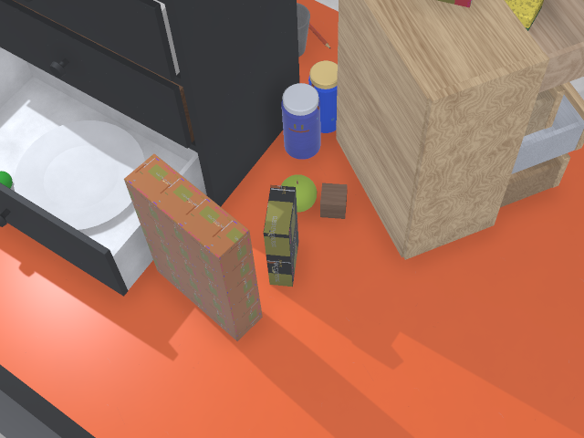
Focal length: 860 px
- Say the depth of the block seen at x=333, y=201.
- 5 feet.
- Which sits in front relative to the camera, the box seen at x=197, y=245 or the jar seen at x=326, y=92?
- It looks like the box is nearer.
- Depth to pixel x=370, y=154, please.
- Its depth is about 5 feet.
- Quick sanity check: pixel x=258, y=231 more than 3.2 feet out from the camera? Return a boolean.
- true
